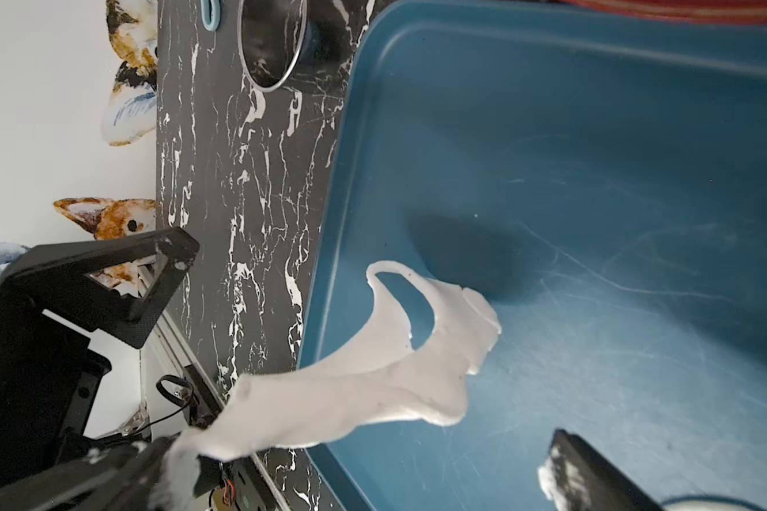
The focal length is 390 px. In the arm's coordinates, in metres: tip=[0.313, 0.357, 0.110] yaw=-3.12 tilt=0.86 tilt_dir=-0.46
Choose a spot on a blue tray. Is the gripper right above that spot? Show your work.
Blue tray: pixel (675, 188)
Where the gripper would land: (531, 350)
Offset right in the image: about 0.042 m
Offset up in the image: about 0.062 m
Image right, in the arm's axes = (cos(yaw), sin(yaw)) = (cos(-3.12), sin(-3.12)) = (-1.000, -0.022)
Image up, in the arm's axes = (-sin(yaw), cos(yaw)) = (0.022, -1.000)
Move = offset right * image right + offset up * image up = 0.042 * (-1.000, -0.022) + 0.062 * (0.022, -1.000) = (-0.041, -0.063) m
Goal = tip + move = (0.313, 0.357) + (-0.041, -0.063) = (0.272, 0.294) m
Distance to move = sqrt((-0.041)^2 + (-0.063)^2) = 0.075 m
Lined up (within 0.02 m)? 0.075 >= 0.02, so no
